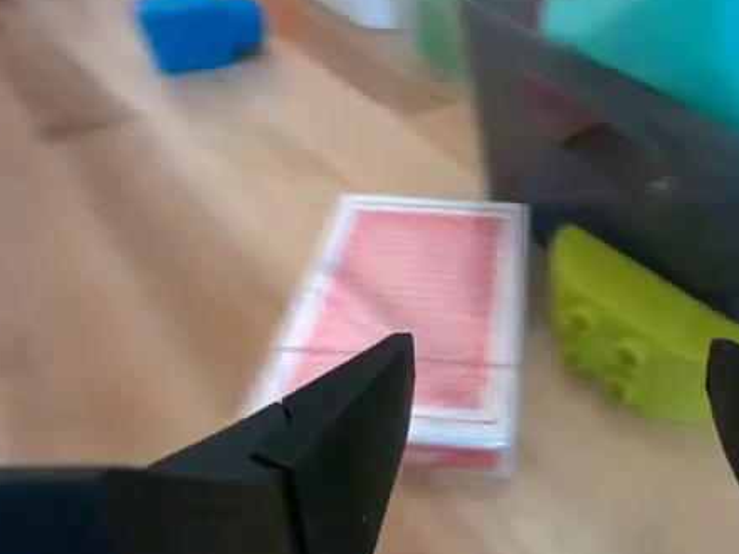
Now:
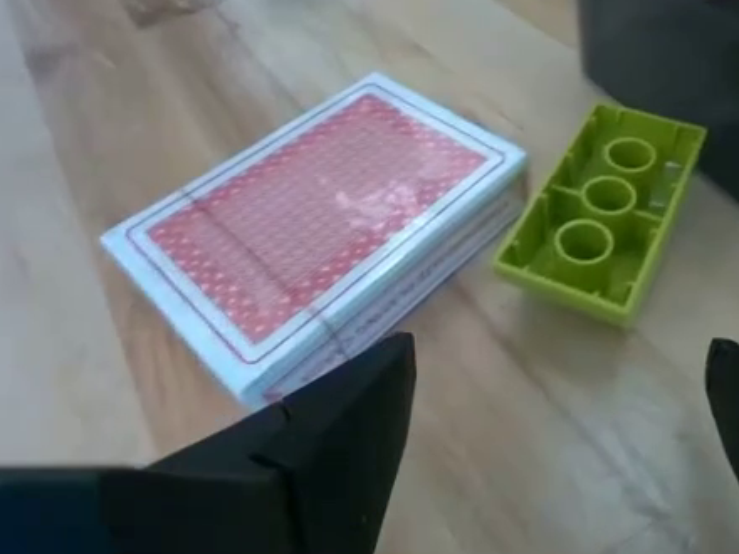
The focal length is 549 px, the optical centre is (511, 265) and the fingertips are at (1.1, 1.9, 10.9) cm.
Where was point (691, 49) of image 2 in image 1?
[565, 190]
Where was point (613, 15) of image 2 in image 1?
[510, 161]
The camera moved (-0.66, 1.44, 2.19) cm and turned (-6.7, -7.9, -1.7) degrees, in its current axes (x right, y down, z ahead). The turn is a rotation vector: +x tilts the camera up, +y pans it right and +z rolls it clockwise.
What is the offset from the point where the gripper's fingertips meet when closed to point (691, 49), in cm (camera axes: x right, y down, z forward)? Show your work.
Match in image 1: (565, 190)
Lens distortion: small
With the camera's turn undone = (565, 190) rotated by (6.7, 7.9, 1.7) degrees = (649, 123)
Shift in y = 123 - 49 = 74 px
Pixels from centre = 123 - 265 = -142 px
Depth = (focal length * move down - pixels from centre * move ahead) / shift = (549 * 1.44 - (-142) * 2.19) / 74 = (790.56 - (-310.98)) / 74 = 1101.54 / 74 = 14.9 cm
Right of the camera = (x - centre x) * depth / focal length = (691 - 511) * 14.9 / 549 = 4.9 cm
Down from the camera = (y - centre y) * depth / focal length = (49 - 265) * 14.9 / 549 = -5.9 cm
Offset = (right, down, depth) - fingertips = (4.9, -5.9, 14.9) - (1.1, 1.9, 10.9) = (3.8, -7.8, 4.0) cm
Is that point where the fingertips would close? no
